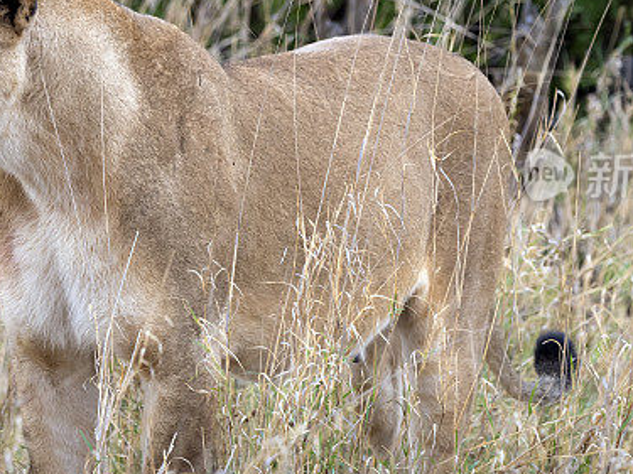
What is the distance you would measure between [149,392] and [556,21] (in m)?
5.41

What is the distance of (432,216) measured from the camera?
8.66 metres

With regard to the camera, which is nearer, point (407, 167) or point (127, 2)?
point (407, 167)

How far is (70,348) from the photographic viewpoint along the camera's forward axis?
7207mm

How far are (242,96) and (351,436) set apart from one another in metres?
1.00

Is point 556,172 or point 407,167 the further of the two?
point 556,172

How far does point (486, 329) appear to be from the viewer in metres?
8.83

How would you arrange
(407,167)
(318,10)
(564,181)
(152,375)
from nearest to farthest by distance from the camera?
(152,375), (407,167), (564,181), (318,10)

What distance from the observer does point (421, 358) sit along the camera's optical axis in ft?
28.4

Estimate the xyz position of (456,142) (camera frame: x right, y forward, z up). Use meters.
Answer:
(0.40, 8.76, 0.27)

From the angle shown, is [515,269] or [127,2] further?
[127,2]

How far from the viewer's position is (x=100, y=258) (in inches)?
274

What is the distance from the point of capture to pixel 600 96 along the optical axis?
13.3 metres

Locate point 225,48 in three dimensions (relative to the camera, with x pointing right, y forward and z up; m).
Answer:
(-0.41, 13.74, 0.85)

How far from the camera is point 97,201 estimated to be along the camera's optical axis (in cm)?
700

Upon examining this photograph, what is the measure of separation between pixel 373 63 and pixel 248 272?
4.25ft

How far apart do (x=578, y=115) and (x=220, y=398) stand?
7.66m

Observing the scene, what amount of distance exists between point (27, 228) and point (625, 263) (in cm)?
424

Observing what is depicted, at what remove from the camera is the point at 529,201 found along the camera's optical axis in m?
11.4

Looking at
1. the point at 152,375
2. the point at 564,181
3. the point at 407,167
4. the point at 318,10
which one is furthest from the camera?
the point at 318,10

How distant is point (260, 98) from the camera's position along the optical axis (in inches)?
310

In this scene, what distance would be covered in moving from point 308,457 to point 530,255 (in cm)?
331

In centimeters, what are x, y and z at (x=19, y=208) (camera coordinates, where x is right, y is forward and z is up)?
(-70, 721, 7)
